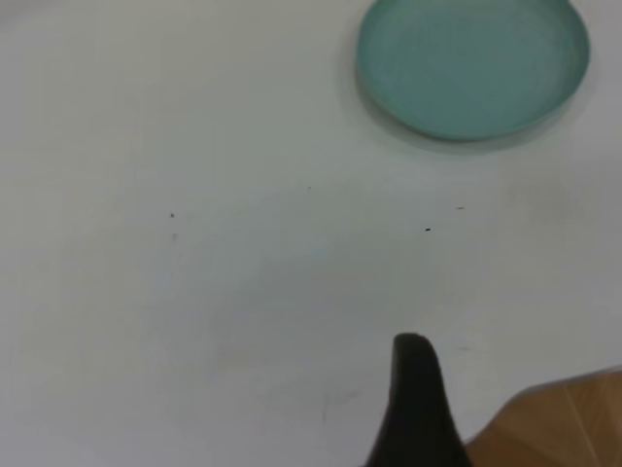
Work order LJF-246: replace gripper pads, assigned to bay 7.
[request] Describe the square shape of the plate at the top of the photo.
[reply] The plate at the top is round, not square.
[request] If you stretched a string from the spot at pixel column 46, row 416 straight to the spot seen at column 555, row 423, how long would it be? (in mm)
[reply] 360
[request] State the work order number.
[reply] The work order number is LJF-246.
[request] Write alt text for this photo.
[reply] A teal plate rests on a scuffed white surface, with a dark gripper finger and a brown object at the bottom edge.
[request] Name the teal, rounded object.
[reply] A plate
